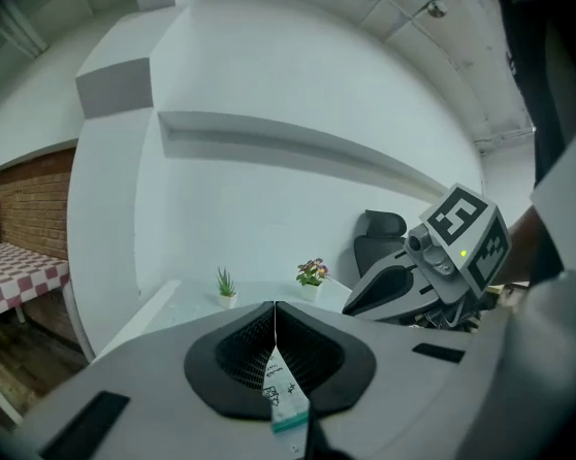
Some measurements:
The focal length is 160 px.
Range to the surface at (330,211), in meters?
Around 0.865m.
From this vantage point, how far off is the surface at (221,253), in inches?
Around 27.2in.
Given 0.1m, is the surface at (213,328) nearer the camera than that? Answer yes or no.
yes
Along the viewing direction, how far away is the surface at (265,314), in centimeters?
The depth is 9.6cm.
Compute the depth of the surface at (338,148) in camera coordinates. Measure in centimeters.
Estimated at 79.5cm.
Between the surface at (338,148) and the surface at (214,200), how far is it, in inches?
Estimated: 28.2in.
